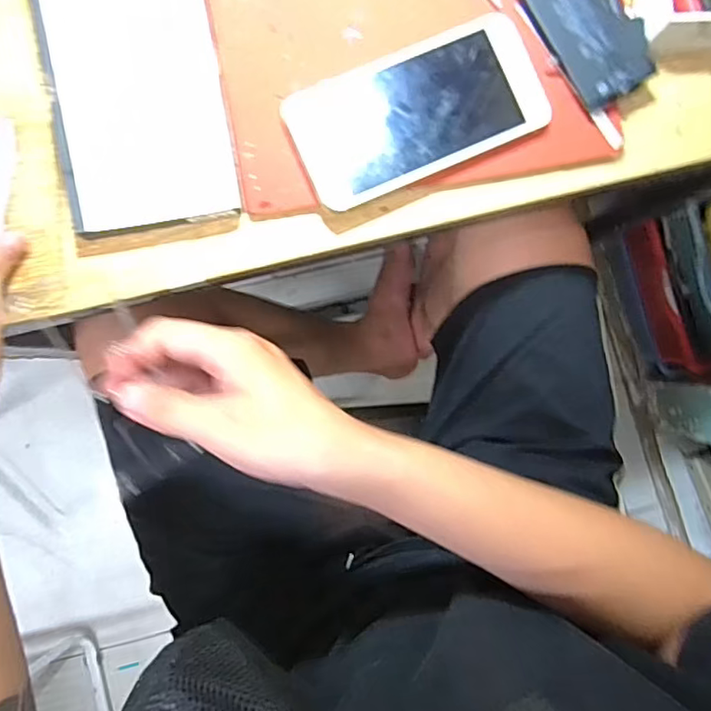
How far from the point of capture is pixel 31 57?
1.220ft

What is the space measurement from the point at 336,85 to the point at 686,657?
39.2 cm

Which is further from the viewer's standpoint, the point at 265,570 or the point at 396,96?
the point at 265,570

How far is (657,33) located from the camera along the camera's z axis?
0.360 metres

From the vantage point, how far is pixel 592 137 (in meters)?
0.374

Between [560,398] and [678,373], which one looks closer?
[560,398]

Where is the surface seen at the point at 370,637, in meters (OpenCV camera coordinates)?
(0.009, 0.177, 0.355)

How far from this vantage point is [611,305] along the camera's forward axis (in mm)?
1087

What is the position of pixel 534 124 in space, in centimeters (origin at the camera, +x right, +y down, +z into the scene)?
(11.5, -14.7, 36.5)

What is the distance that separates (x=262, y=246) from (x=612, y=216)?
1.618ft

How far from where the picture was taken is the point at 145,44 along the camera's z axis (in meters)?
0.461

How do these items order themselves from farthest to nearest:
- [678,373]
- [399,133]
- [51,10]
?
1. [678,373]
2. [51,10]
3. [399,133]

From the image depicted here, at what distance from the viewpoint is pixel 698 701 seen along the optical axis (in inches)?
10.19

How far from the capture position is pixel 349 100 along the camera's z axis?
1.175ft

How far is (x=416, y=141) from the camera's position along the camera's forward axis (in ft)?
1.174

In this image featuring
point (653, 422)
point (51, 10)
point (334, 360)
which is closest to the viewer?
point (51, 10)

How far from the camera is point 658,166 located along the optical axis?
0.385 m

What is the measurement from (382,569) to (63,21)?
493 millimetres

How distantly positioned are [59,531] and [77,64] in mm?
933

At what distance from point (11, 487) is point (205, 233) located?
939 millimetres

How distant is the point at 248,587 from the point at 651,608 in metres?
0.317

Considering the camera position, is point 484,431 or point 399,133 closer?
point 399,133

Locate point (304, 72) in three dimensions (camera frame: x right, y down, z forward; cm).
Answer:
(-3.2, -18.1, 36.6)
